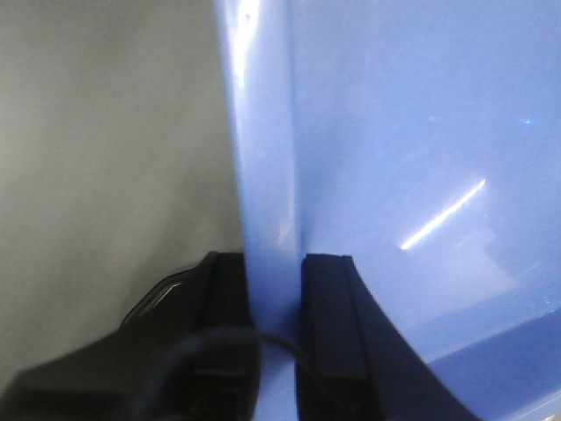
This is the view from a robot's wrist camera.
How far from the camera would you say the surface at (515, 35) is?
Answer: The depth is 14.7 centimeters.
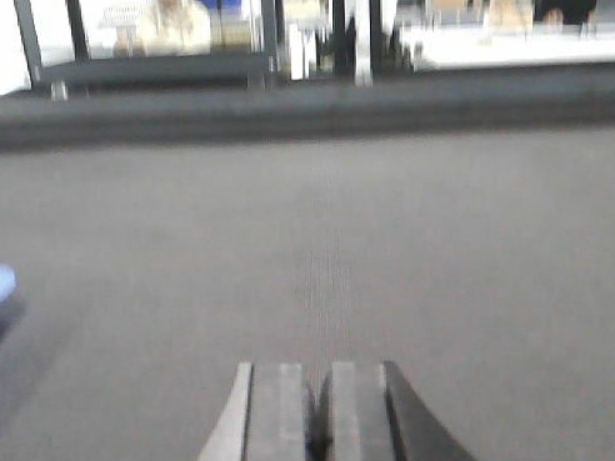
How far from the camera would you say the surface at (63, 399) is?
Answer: The depth is 38.8 centimeters.
